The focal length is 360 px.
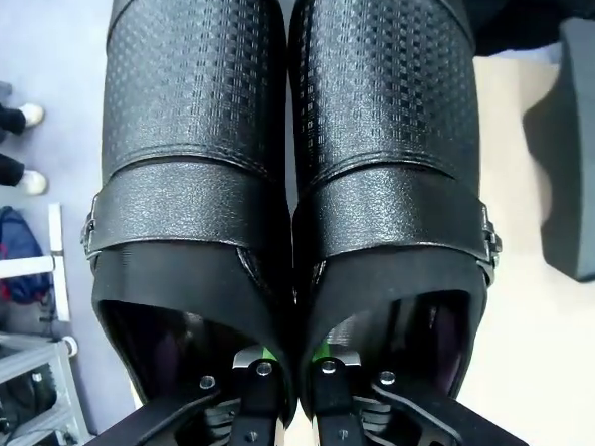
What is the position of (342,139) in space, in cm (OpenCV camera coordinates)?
(1.4, -2.7, 11.5)

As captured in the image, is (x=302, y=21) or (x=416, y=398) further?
(x=302, y=21)

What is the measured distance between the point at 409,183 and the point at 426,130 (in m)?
0.021

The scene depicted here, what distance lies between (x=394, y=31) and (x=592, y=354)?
1.496 ft

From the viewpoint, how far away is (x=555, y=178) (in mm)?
302

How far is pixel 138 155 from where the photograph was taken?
0.106m

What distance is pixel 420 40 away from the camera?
0.112m

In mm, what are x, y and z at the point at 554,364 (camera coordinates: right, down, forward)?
(301, 165, 330)

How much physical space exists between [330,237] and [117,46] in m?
0.107

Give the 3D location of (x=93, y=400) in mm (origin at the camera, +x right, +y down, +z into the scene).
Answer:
(-919, 798, 1328)

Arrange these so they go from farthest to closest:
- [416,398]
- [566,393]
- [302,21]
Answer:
[566,393] → [302,21] → [416,398]

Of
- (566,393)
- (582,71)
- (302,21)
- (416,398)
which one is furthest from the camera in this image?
(566,393)

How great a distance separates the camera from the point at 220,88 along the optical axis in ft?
0.361

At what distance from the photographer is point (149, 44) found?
0.364ft

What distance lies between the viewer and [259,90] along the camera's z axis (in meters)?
0.118

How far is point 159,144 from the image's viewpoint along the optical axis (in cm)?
10.5

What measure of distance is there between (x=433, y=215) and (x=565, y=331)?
0.375 m

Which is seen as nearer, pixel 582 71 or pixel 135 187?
pixel 135 187

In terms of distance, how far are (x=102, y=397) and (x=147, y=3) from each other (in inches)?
66.56

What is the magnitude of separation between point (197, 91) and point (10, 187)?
1.893 m

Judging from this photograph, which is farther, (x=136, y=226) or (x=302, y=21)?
(x=302, y=21)

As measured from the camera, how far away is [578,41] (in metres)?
0.228

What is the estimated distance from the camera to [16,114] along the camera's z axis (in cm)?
128.0
